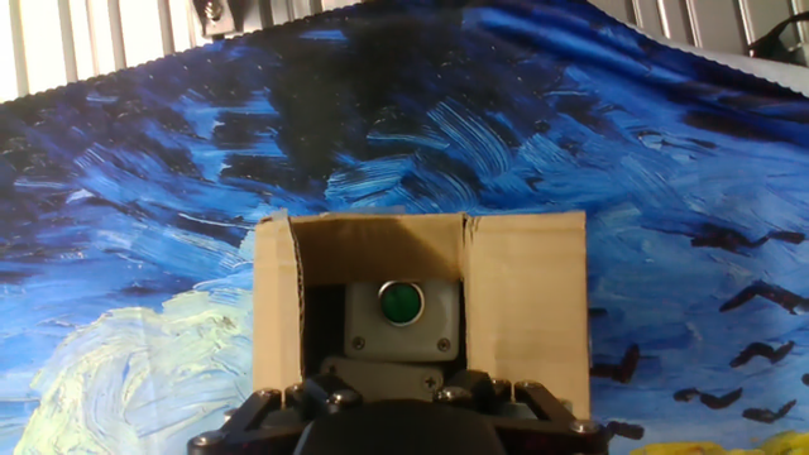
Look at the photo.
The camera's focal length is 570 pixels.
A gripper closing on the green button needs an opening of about 2.4 cm.
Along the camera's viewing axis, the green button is 32.7 cm out.
